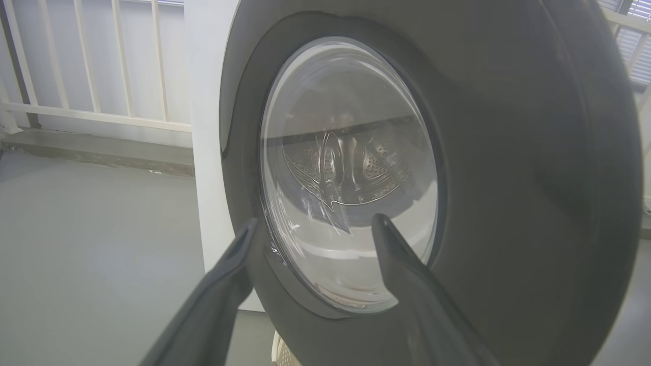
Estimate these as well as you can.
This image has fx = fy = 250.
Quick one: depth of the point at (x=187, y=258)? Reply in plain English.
The distance between the lens and the point at (x=187, y=258) is 81.4 cm.
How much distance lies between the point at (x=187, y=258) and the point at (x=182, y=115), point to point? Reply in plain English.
As the crow flies, the point at (x=187, y=258) to the point at (x=182, y=115) is 90.4 cm.
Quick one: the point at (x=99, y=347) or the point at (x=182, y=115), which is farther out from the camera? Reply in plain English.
Of the two, the point at (x=182, y=115) and the point at (x=99, y=347), the farther is the point at (x=182, y=115).
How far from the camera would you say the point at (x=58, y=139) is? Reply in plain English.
Relative to the camera, the point at (x=58, y=139) sits at a depth of 139.1 cm.
